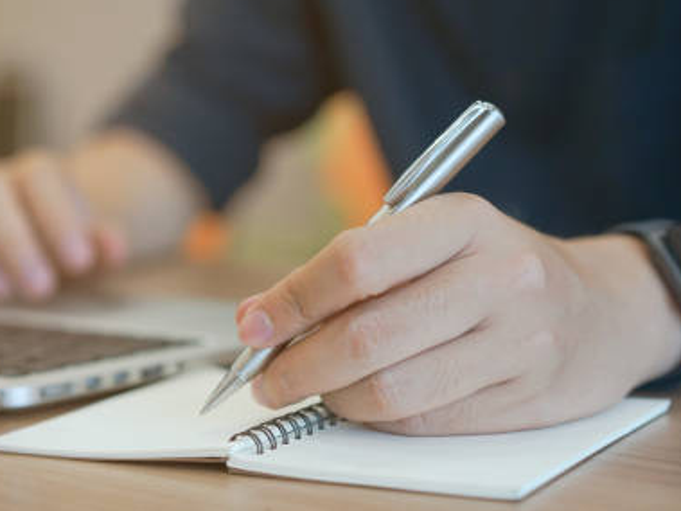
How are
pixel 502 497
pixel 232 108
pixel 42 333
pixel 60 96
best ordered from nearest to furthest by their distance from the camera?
pixel 502 497
pixel 42 333
pixel 232 108
pixel 60 96

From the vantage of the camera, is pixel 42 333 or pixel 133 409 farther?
pixel 42 333

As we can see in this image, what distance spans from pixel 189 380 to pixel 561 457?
24 centimetres

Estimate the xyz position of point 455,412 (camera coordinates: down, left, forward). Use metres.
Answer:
(0.07, -0.05, 0.43)

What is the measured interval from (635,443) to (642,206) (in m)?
0.67

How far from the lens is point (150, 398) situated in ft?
1.71

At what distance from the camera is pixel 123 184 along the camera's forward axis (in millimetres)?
1142

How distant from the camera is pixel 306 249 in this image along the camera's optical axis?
228cm

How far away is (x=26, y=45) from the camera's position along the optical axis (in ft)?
10.3

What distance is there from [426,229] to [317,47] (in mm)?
977

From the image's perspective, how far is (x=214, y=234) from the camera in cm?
240

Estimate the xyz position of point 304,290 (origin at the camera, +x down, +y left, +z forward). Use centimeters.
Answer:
(1, 1, 41)

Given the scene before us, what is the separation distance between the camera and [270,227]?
2.52 m

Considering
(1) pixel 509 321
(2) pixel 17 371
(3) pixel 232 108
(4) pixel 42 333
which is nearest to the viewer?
(1) pixel 509 321

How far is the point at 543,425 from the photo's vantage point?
1.49 feet

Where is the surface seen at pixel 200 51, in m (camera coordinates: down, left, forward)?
(-0.27, 0.18, 1.30)

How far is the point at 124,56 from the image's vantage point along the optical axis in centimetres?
291

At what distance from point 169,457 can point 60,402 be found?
147 millimetres

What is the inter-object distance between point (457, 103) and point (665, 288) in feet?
2.23

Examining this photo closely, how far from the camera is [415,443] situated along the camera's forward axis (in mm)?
428

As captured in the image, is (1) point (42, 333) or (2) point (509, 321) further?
(1) point (42, 333)

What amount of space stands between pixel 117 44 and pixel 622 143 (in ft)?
7.08

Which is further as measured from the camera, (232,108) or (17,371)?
(232,108)
